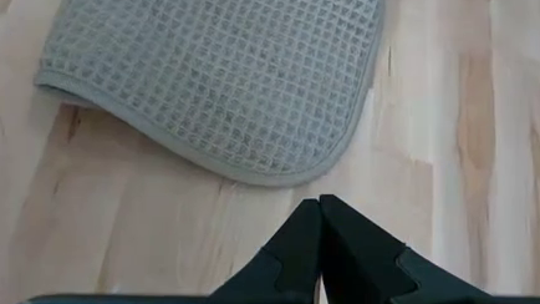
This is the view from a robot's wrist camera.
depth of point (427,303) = 5.5 cm
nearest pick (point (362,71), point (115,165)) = Point (115,165)
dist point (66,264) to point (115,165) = 5.2 cm
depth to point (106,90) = 20.7 cm
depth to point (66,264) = 19.2 cm
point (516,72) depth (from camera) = 28.0 cm
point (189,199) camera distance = 21.1 cm
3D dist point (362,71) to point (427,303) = 21.6 cm
